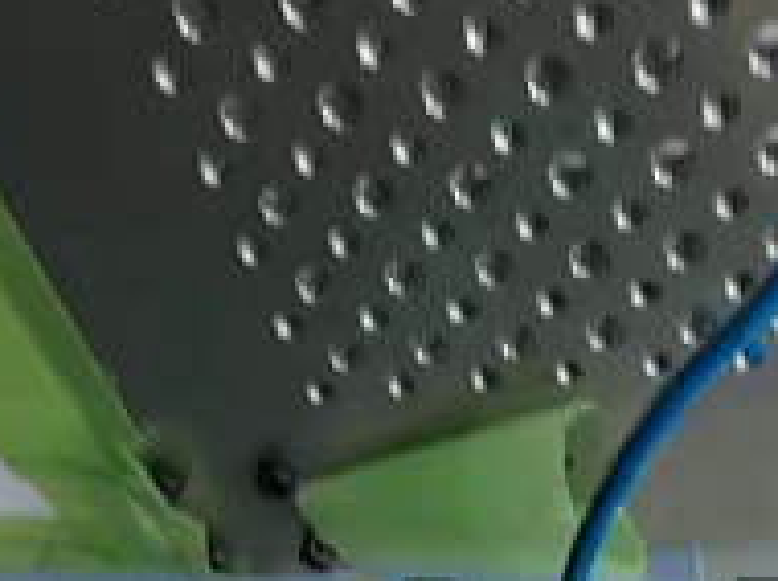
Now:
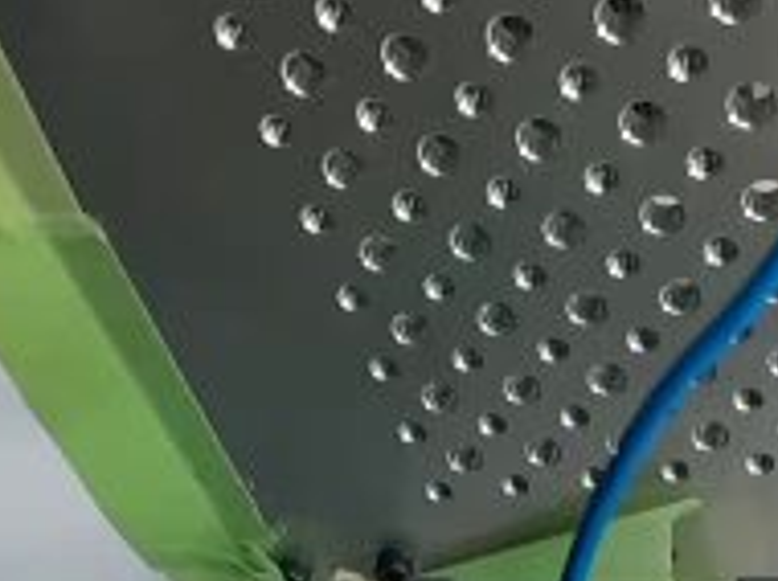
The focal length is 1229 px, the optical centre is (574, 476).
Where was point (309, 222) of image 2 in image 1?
[165, 83]
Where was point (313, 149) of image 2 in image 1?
out of view
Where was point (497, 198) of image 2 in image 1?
[371, 59]
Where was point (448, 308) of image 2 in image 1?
[321, 185]
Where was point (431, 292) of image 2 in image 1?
[303, 167]
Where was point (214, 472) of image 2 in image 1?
[76, 367]
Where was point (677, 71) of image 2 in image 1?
out of view
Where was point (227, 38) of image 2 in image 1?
out of view
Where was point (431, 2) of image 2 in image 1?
out of view
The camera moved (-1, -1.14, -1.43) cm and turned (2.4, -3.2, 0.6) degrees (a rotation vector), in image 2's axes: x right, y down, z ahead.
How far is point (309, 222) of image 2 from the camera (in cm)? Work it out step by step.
In image 1: (165, 83)
Lens distortion: small
With the camera's turn undone = (165, 83) rotated by (-2.4, 3.2, -0.6) degrees = (241, 149)
Parallax in y = 149 - 222 = -73 px
Pixels from centre = 149 - 476 = -327 px
Depth = (focal length * move down - pixels from centre * move ahead) / parallax = (1229 * (-1.14) - (-327) * (-1.43)) / (-73) = (-1401.06 - 467.61) / (-73) = -1868.67 / (-73) = 25.6 cm
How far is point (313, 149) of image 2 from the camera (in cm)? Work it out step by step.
In image 1: out of view, so can't triangulate
Estimated depth ~ 24.3 cm
